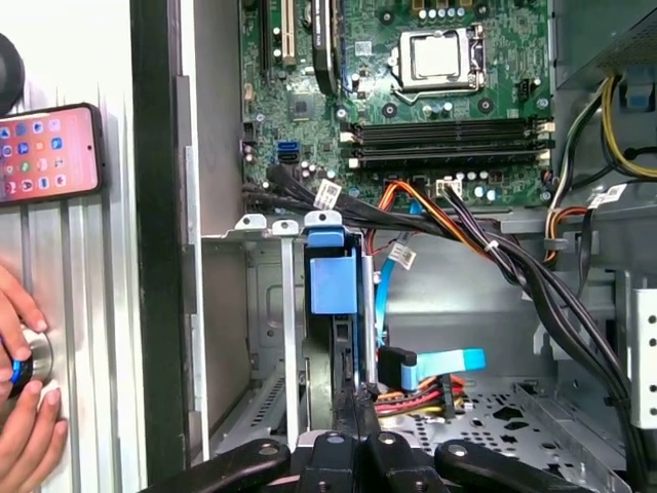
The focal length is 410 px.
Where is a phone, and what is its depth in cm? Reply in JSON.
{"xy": [51, 153], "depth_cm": 35.4}
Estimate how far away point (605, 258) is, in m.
0.251
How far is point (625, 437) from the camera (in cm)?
20.1
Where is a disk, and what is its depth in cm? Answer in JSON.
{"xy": [331, 298], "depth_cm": 18.9}
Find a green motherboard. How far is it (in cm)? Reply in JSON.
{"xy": [411, 92], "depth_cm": 32.3}
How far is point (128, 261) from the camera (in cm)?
36.3
